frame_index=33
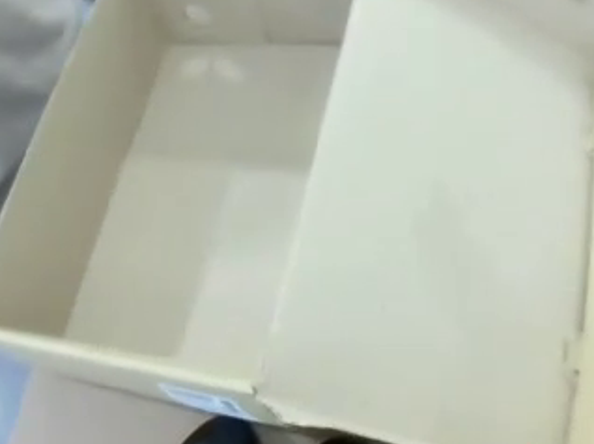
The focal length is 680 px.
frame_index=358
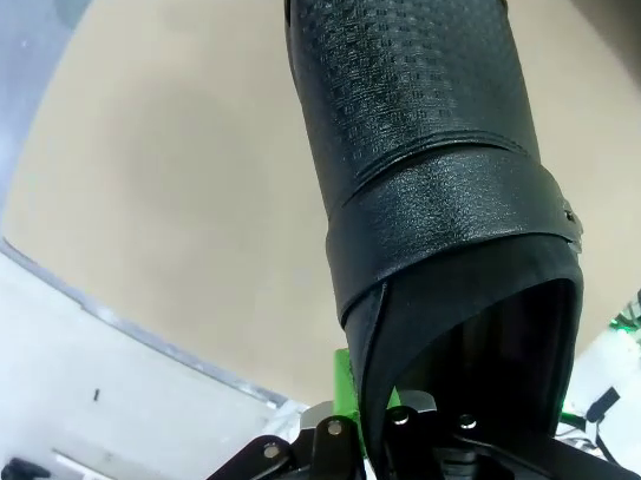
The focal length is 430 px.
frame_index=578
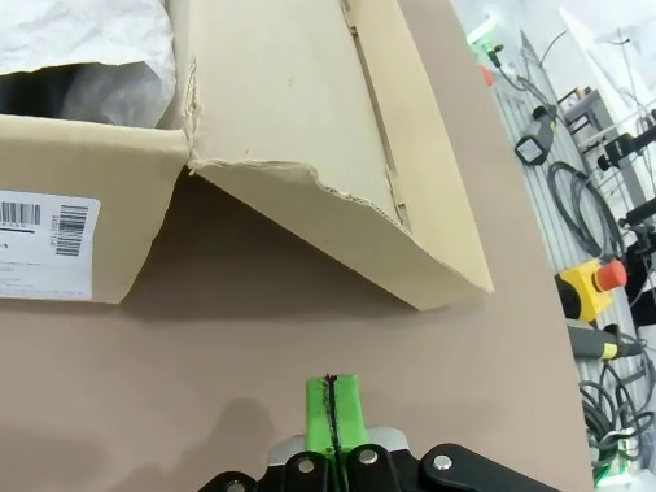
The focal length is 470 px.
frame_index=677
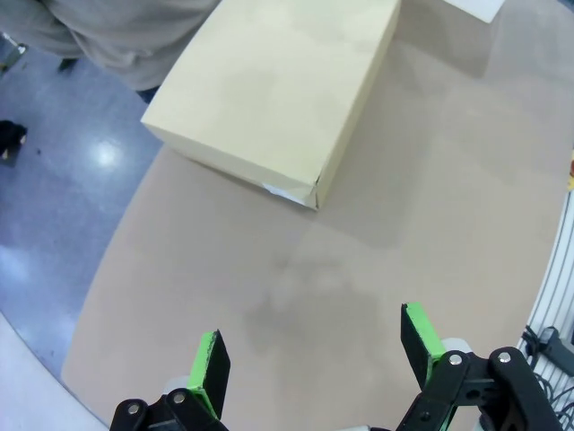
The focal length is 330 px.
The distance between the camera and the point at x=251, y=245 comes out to 42.5 centimetres.
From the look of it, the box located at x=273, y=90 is 32.6 centimetres from the camera.
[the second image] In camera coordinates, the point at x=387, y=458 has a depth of 9.2 centimetres.
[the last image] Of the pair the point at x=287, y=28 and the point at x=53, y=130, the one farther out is the point at x=53, y=130.
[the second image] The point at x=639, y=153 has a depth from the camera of 33.2 centimetres.
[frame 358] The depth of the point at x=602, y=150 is 32.8 centimetres.
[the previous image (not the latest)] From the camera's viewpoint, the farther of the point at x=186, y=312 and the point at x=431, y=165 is the point at x=431, y=165.
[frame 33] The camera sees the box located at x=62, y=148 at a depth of 49.1 centimetres.
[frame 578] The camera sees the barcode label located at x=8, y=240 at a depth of 11.6 centimetres.
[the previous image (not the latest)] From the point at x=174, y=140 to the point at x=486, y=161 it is 35.8 centimetres.
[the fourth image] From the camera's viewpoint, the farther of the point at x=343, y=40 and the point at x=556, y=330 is the point at x=556, y=330.
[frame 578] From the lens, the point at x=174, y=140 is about 10.1 centimetres away.
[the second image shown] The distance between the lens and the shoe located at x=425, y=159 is 9.4 centimetres.
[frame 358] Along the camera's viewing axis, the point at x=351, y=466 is 8.8 centimetres out.
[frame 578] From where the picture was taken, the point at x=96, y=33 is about 11.0 centimetres away.
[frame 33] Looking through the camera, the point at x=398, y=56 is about 43.3 centimetres away.
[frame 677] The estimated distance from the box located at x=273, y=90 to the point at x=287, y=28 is 9.2 centimetres.
